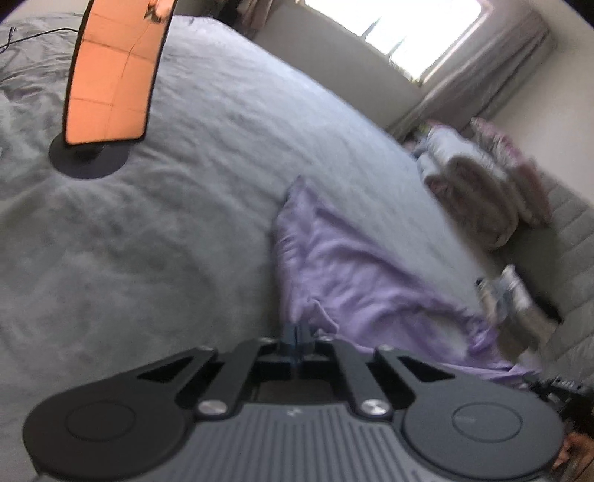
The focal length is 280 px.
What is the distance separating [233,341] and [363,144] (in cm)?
81.5

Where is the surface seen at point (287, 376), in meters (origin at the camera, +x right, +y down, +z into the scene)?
(-0.002, 0.040, 0.091)

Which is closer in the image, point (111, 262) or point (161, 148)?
point (111, 262)

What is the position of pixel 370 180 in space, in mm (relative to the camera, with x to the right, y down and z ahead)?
(171, -181, 585)

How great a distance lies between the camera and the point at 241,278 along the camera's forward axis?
207mm

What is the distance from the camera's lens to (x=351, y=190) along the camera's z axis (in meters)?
0.466

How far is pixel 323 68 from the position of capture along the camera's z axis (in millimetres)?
1964

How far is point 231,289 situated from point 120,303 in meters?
0.080

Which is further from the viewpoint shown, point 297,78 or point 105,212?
point 297,78

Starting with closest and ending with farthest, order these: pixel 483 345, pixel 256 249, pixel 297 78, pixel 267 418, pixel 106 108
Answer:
1. pixel 267 418
2. pixel 106 108
3. pixel 256 249
4. pixel 483 345
5. pixel 297 78

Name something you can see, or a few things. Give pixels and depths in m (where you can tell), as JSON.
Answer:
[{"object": "grey bed", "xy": [167, 241], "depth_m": 0.187}, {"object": "purple garment", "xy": [356, 282], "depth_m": 0.288}, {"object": "thin black cable", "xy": [33, 37]}, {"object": "orange curved panel", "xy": [115, 71], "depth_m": 0.135}]

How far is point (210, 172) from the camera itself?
0.269 m

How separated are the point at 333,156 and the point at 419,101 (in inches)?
83.65

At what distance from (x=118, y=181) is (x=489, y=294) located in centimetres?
75.9

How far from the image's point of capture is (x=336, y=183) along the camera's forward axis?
449 mm

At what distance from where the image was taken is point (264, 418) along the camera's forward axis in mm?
57

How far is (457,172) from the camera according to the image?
3.064 ft

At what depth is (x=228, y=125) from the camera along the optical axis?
1.188ft
